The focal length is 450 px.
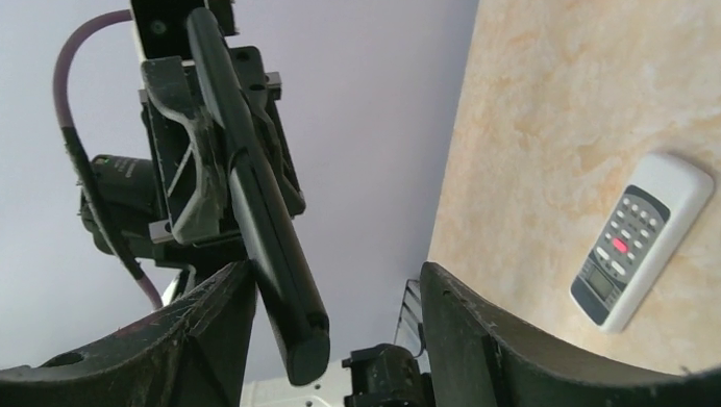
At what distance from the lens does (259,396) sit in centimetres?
46.4

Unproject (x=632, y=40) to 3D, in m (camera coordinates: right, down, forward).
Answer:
(0.223, -0.134, 0.374)

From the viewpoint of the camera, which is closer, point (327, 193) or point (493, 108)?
point (493, 108)

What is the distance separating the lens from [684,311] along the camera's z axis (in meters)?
0.29

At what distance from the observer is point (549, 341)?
8.4cm

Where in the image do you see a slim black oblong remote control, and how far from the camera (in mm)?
(265, 226), 130 mm

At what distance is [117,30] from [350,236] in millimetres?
478

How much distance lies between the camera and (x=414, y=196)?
2.555ft

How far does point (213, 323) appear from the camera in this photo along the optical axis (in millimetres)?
98

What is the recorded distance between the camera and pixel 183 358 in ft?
0.27

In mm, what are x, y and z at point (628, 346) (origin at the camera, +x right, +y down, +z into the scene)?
(196, 104, 331)

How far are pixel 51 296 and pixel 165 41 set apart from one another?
24.99 inches

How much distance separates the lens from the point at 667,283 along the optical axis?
0.31 m

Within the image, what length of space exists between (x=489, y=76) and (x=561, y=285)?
0.32m

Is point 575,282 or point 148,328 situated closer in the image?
point 148,328

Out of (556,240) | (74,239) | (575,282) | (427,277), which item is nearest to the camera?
(427,277)

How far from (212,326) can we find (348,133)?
65.9cm

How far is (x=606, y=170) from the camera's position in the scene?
0.38 m
